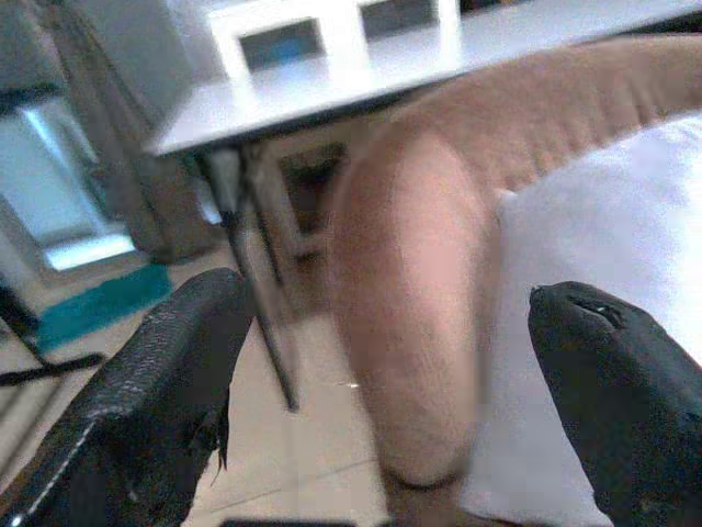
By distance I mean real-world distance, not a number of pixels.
How distant is the point at (557, 377) from the point at (441, 328)? A rough figure will do. Just about 37 centimetres.
Depth to the point at (669, 365), please. A rough figure will do. 7 centimetres from the camera.
What distance is the point at (229, 350) from the camera at? A rough figure will do. Approximately 8 centimetres.
Is the gap between the camera and the point at (441, 328) smaller than 20 centimetres? no
For this photo, is the point at (355, 349) or the point at (584, 132) closer to the camera? That would be the point at (355, 349).
Tell me the distance between the camera and the point at (572, 434). A rough figure will do. The camera is 9 centimetres from the point at (572, 434).
